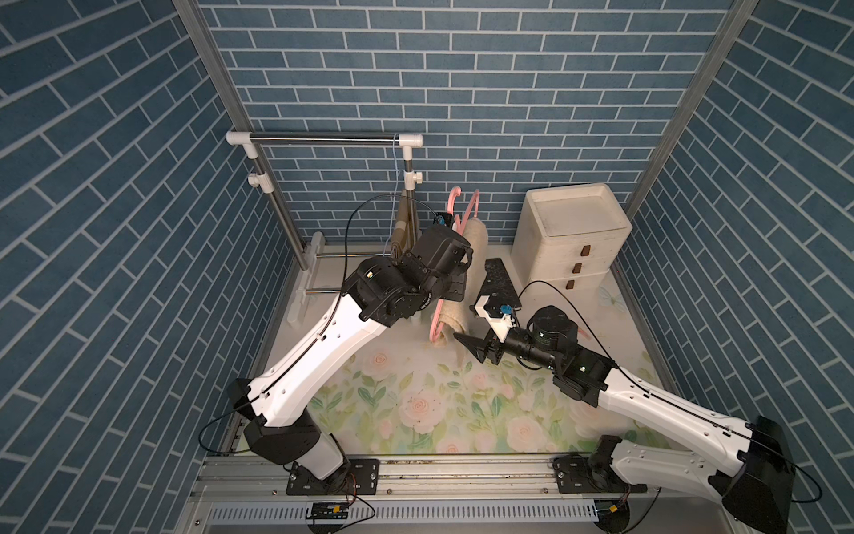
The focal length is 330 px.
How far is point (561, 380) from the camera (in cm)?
55.7
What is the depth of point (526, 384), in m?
0.895
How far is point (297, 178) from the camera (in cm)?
105.2
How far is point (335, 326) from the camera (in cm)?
40.4
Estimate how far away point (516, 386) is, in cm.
89.2
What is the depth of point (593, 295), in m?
1.093
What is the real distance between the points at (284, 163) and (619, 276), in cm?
120.2
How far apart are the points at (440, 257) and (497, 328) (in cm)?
22.6
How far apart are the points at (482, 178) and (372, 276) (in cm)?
73.9
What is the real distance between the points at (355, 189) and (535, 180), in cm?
59.3
